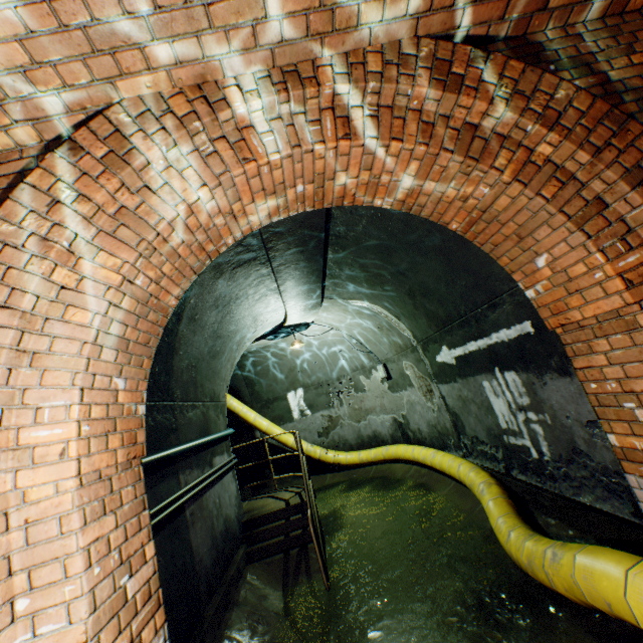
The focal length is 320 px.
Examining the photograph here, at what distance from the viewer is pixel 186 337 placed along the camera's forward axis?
4.39 m

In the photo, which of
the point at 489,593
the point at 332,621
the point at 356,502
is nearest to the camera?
the point at 489,593

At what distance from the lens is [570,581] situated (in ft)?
8.23

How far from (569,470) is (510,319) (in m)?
1.88

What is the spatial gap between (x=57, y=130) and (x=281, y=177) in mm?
1369

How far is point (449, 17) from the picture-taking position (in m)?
2.04

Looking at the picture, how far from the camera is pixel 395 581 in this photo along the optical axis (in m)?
4.54

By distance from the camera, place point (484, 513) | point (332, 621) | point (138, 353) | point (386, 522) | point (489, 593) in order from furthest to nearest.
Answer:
point (386, 522)
point (484, 513)
point (332, 621)
point (489, 593)
point (138, 353)

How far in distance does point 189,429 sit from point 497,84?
5117mm

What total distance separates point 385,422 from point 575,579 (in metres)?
7.38

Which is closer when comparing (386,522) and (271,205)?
(271,205)

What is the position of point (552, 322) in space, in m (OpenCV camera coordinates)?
(1.76, 0.00, 2.46)

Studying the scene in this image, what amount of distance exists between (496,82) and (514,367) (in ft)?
10.9

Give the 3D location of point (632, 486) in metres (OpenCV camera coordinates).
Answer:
(2.15, 1.14, 2.22)

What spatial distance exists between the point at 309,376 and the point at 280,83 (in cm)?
971

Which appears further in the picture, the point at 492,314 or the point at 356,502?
the point at 356,502

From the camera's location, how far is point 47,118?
189cm

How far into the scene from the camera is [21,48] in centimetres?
162

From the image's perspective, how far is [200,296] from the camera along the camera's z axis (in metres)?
4.23

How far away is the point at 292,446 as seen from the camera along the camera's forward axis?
1022 cm

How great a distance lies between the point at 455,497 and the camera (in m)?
6.02

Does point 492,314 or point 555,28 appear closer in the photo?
point 555,28

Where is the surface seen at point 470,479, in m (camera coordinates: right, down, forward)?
(2.49, 2.64, 5.36)
